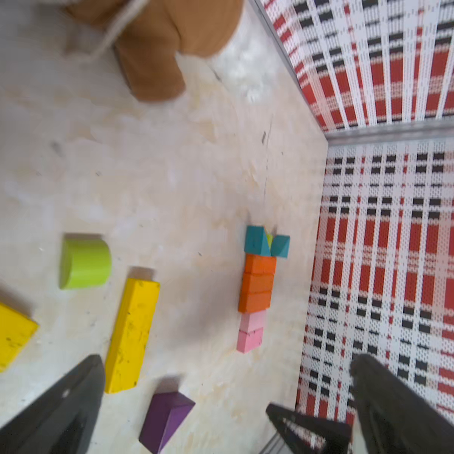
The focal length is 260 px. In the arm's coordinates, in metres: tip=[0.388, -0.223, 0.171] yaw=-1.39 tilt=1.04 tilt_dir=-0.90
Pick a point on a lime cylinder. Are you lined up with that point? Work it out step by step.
Lime cylinder: pixel (86, 267)
Going straight down, the gripper lands at: (47, 294)
Offset right in the picture ~ 0.018 m
Offset up in the picture ~ 0.017 m
Picture right, in the arm's axes = (cos(yaw), sin(yaw)) = (cos(-1.39), sin(-1.39)) = (0.180, -0.984)
Picture up, in the arm's axes = (-sin(yaw), cos(yaw)) = (0.984, 0.180)
Move = offset right * picture right + offset up * picture up = 0.018 * (0.180, -0.984) + 0.017 * (0.984, 0.180) = (0.020, -0.015) m
Target = tip + move = (0.388, -0.223) + (0.020, -0.015) = (0.408, -0.238) m
Distance to move = sqrt(0.020**2 + (-0.015)**2) = 0.025 m
Lined up (within 0.02 m)? 0.025 >= 0.02, so no
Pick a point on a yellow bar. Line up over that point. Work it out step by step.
Yellow bar: pixel (123, 361)
Going straight down, the gripper lands at: (47, 294)
Offset right in the picture ~ 0.051 m
Offset up in the picture ~ -0.066 m
Picture right, in the arm's axes = (cos(yaw), sin(yaw)) = (cos(-1.39), sin(-1.39)) = (0.180, -0.984)
Picture up, in the arm's axes = (-sin(yaw), cos(yaw)) = (0.984, 0.180)
Move = offset right * picture right + offset up * picture up = 0.051 * (0.180, -0.984) + (-0.066) * (0.984, 0.180) = (-0.056, -0.062) m
Target = tip + move = (0.388, -0.223) + (-0.056, -0.062) = (0.332, -0.285) m
Distance to move = sqrt((-0.056)**2 + (-0.062)**2) = 0.084 m
Lined up before the move (within 0.02 m)? 0.084 >= 0.02, so no
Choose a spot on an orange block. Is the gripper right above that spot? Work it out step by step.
Orange block: pixel (260, 265)
Going straight down, the gripper lands at: (47, 294)
Offset right in the picture ~ 0.295 m
Offset up in the picture ~ -0.028 m (measured in the arm's xy plane; from this camera angle, the point appears above the landing spot)
Picture right, in the arm's axes = (cos(yaw), sin(yaw)) = (cos(-1.39), sin(-1.39)) = (0.180, -0.984)
Picture up, in the arm's axes = (-sin(yaw), cos(yaw)) = (0.984, 0.180)
Move = offset right * picture right + offset up * picture up = 0.295 * (0.180, -0.984) + (-0.028) * (0.984, 0.180) = (0.026, -0.295) m
Target = tip + move = (0.388, -0.223) + (0.026, -0.295) = (0.414, -0.518) m
Distance to move = sqrt(0.026**2 + (-0.295)**2) = 0.296 m
Lined up (within 0.02 m)? 0.296 >= 0.02, so no
